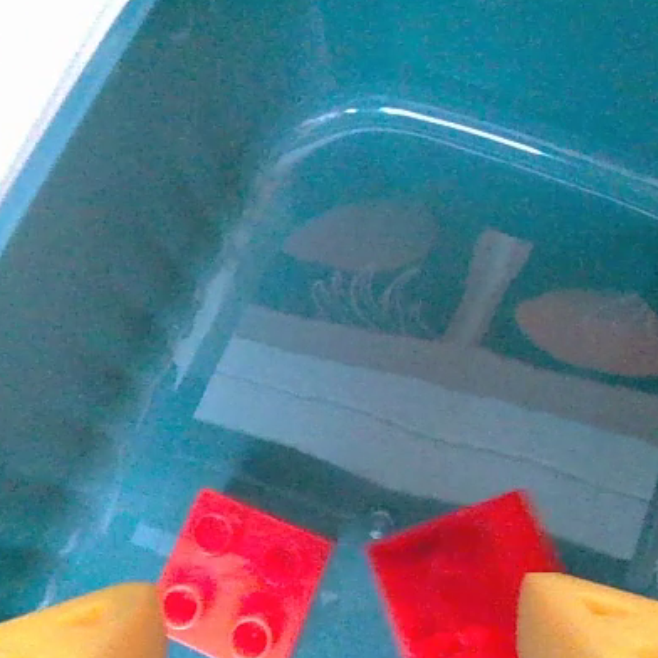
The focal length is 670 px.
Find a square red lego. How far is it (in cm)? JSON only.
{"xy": [244, 586], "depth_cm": 14.0}
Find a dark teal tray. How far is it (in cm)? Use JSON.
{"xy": [5, 415], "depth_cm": 13.0}
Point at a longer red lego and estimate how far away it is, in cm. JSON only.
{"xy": [467, 625], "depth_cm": 12.7}
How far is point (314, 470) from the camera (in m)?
0.164
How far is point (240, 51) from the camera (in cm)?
14.9
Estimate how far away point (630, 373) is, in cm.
16.3
